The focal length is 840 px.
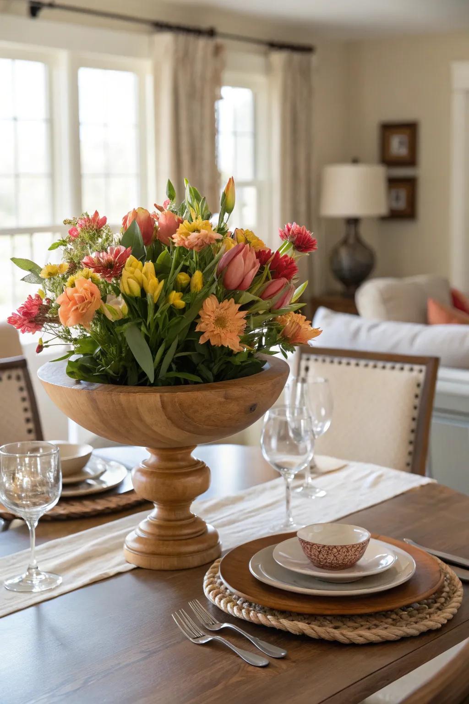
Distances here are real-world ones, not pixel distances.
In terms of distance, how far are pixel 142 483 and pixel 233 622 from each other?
1.00 feet

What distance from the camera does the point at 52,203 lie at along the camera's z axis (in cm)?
495

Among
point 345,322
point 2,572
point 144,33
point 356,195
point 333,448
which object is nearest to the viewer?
point 2,572

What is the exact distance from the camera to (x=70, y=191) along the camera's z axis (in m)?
4.91

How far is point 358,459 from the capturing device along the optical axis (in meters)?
2.18

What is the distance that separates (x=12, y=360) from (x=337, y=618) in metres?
1.27

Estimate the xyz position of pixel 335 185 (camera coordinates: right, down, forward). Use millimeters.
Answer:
(757, -1245, 6277)

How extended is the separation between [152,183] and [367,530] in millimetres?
4354

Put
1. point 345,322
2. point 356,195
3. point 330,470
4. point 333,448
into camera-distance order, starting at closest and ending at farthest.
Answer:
point 330,470 < point 333,448 < point 345,322 < point 356,195

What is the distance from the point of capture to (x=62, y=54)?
15.7 ft

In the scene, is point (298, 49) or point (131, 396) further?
point (298, 49)

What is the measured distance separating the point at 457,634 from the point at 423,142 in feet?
20.5

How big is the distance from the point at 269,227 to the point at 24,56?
2.36m

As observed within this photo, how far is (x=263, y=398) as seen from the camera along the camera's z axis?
50.8 inches

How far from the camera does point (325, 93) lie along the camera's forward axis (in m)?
6.91

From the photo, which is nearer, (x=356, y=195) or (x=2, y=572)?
(x=2, y=572)

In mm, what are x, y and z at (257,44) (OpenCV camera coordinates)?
(167, -2216, 6043)

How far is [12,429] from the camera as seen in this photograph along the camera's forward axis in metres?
2.10

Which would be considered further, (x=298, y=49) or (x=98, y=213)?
(x=298, y=49)

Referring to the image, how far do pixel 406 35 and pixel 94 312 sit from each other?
6273mm

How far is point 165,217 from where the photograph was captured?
1287mm

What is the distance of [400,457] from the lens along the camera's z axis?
2.09 m

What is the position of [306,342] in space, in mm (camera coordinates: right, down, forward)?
(121, -17, 1410)
